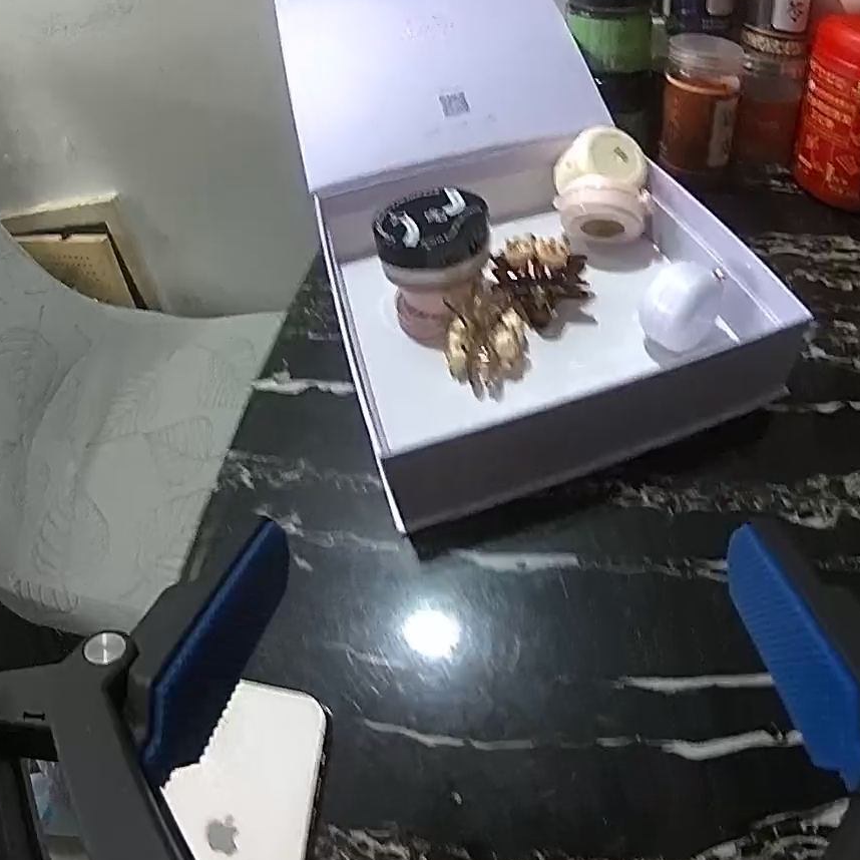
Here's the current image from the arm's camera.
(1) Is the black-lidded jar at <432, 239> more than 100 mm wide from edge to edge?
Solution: no
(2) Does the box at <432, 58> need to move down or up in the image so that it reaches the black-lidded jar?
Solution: down
